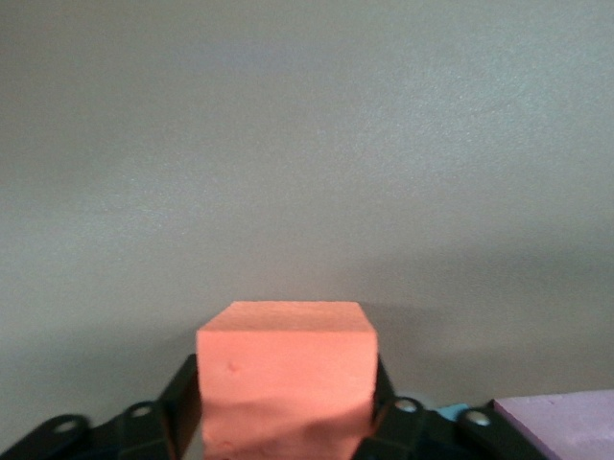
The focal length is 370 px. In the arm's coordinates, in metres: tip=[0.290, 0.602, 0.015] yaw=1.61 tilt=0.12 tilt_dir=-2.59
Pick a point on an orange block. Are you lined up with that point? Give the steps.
Orange block: at (285, 369)
Where the gripper would land: (284, 366)
Gap right in the picture ≈ 0.005 m
Gap up in the picture ≈ 0.013 m
Picture right, in the arm's axes = (cos(yaw), sin(yaw)) = (cos(1.61), sin(1.61)) = (-0.039, 0.999)
Picture up, in the arm's axes = (-sin(yaw), cos(yaw)) = (-0.999, -0.039)
Move = gap right · picture right + gap up · picture up = 0.005 · (-0.039, 0.999) + 0.013 · (-0.999, -0.039) = (-0.013, 0.004) m
Goal = tip + move = (0.290, 0.602) + (-0.013, 0.004) = (0.277, 0.606) m
Distance to move = √((-0.013)² + 0.004²) = 0.014 m
Lined up (within 0.02 m)? 0.014 < 0.02, so yes
